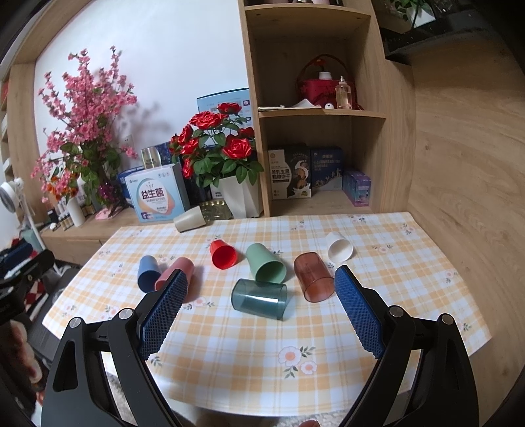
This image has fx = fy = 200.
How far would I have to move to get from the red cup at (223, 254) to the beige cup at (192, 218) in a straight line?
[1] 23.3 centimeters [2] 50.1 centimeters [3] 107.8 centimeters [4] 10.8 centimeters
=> [1] 23.3 centimeters
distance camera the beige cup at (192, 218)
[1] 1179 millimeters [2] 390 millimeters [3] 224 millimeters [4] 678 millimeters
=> [4] 678 millimeters
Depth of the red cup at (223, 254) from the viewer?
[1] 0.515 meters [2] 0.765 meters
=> [1] 0.515 meters
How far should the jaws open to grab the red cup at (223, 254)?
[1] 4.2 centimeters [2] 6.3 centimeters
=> [2] 6.3 centimeters
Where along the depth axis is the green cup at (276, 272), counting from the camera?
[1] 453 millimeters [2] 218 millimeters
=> [1] 453 millimeters
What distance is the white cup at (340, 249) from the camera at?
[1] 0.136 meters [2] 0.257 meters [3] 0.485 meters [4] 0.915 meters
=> [3] 0.485 meters
